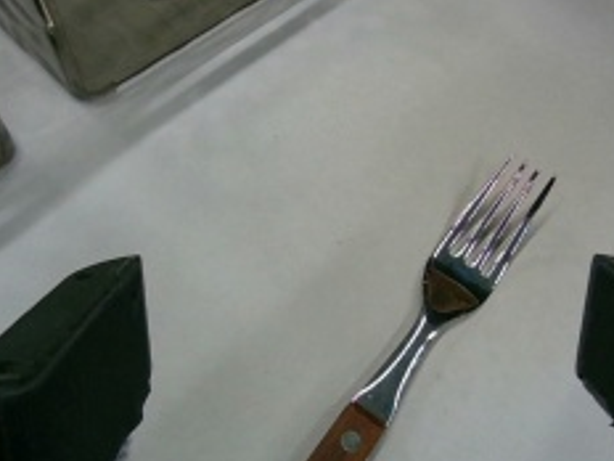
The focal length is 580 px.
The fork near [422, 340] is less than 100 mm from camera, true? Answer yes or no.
No
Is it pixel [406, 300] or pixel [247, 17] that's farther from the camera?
Pixel [247, 17]
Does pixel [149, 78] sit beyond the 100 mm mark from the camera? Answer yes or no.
Yes
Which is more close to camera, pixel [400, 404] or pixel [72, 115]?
Pixel [400, 404]
